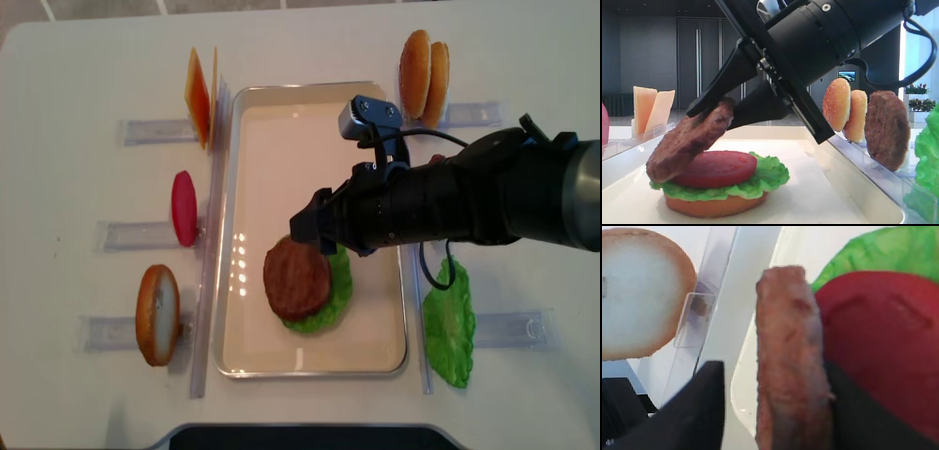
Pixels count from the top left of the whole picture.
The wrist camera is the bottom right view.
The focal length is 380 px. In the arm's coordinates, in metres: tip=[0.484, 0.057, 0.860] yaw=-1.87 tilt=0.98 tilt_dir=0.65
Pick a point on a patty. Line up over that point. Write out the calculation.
Patty: at (791, 390)
Going straight down, the gripper lands at: (890, 379)
Gap right in the image ≈ 0.026 m (as if seen from straight overhead; perspective puts the point's pixel left of the landing spot)
Gap up in the image ≈ 0.002 m
Image right, in the arm's axes = (cos(yaw), sin(yaw)) = (cos(-1.87), sin(-1.87)) = (-0.295, -0.956)
Image up, in the arm's axes = (-sin(yaw), cos(yaw)) = (0.956, -0.295)
Move = gap right * image right + gap up * image up = 0.026 * (-0.295, -0.956) + 0.002 * (0.956, -0.295) = (-0.006, -0.025) m
Target = tip + move = (0.484, 0.057) + (-0.006, -0.025) = (0.478, 0.032) m
Distance to move = sqrt((-0.006)^2 + (-0.025)^2) = 0.026 m
Lined up before moving (within 0.02 m)? 0.026 >= 0.02, so no
